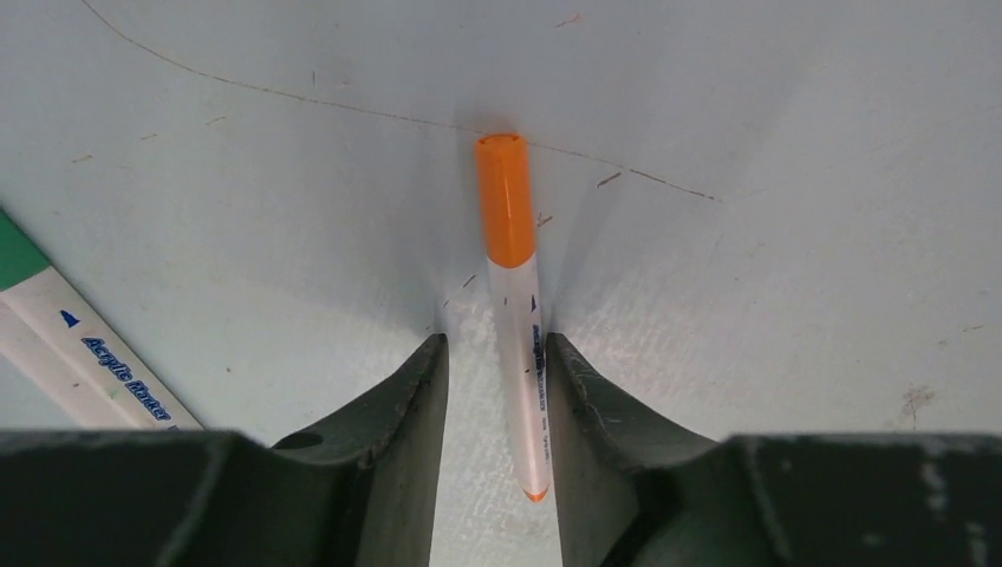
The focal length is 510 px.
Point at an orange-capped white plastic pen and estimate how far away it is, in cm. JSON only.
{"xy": [502, 162], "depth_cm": 11.6}
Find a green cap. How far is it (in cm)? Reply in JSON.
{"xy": [23, 259], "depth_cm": 12.7}
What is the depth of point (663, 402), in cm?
16.7
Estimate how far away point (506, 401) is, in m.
0.16
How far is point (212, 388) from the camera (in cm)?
15.8
